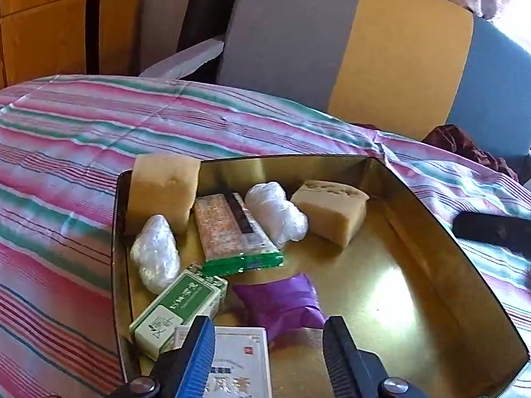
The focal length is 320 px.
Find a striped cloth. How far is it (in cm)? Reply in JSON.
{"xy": [4, 289], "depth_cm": 20.5}
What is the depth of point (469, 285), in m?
0.244
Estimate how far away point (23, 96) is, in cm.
45.6
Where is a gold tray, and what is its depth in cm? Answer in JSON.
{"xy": [409, 294], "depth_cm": 27.9}
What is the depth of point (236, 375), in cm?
15.5
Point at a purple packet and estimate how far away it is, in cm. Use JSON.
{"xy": [282, 306], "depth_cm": 21.4}
